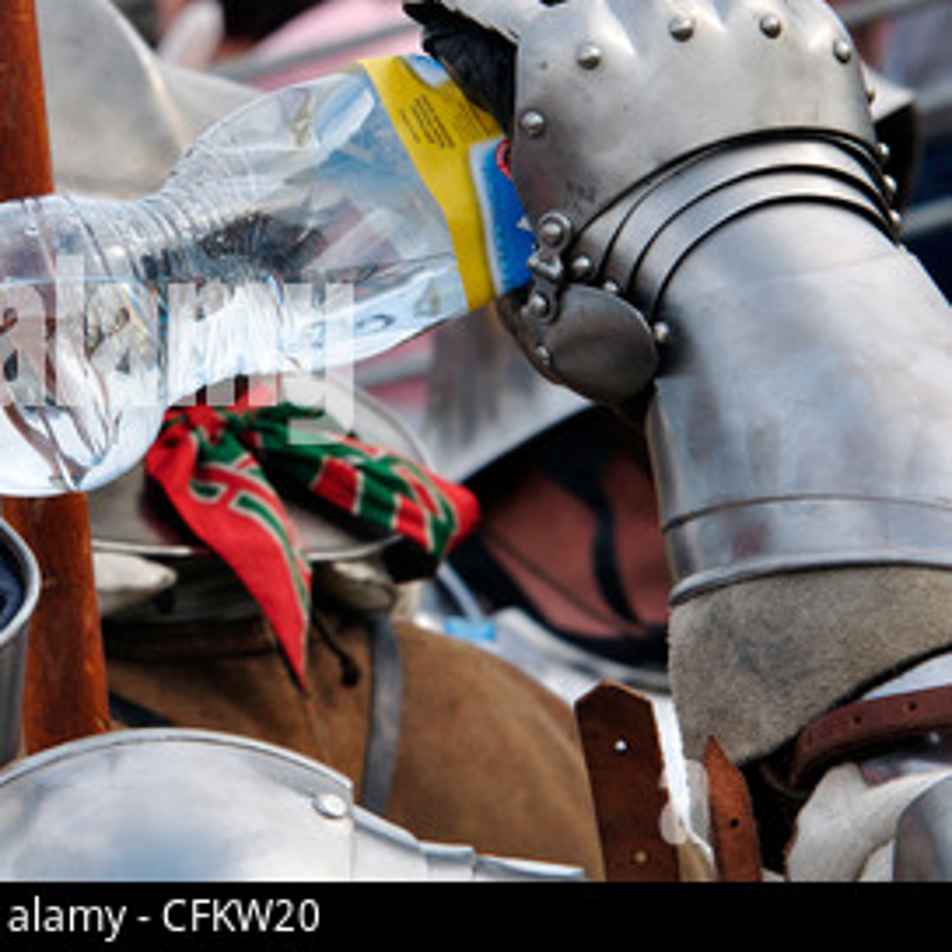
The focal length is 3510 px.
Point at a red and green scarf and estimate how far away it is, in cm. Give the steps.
Pixel: (292, 460)
Edges: (148, 467), (463, 533)
Size in the image = √((463 - 148)² + (533 - 467)²) = 322 px
Real size ≈ 14.2 cm
Distance = focal length · real size / size in the image = 3510 · 14.2 / 322 = 154.8 cm
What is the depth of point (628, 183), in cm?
114.8
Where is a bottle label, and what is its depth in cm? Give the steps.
Pixel: (460, 169)
Edges: (404, 57), (512, 288)
Size in the image = √((512 - 404)² + (288 - 57)²) = 255 px
Real size ≈ 8.7 cm
Distance = focal length · real size / size in the image = 3510 · 8.7 / 255 = 119.8 cm
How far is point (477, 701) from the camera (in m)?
1.603
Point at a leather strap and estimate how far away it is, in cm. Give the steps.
Pixel: (628, 785)
Edges: (607, 684), (645, 880)
Size in the image = √((645 - 607)² + (880 - 684)²) = 200 px
Real size ≈ 6.5 cm
Distance = focal length · real size / size in the image = 3510 · 6.5 / 200 = 114.1 cm
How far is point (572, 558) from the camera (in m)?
1.948
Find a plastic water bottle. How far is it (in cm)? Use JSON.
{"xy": [201, 281], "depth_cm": 126.7}
